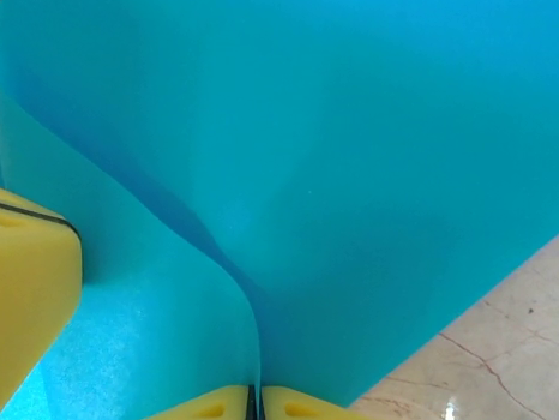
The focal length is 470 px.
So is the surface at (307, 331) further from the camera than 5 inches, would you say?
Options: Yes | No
No
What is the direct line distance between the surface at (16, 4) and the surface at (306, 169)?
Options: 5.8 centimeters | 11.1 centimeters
5.8 centimeters
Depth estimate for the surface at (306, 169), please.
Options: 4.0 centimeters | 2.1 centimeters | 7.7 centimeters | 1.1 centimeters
7.7 centimeters
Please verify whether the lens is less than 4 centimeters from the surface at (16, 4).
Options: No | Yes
No
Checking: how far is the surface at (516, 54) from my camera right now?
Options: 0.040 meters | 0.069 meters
0.069 meters
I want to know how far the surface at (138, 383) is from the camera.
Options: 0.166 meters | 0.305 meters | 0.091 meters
0.091 meters
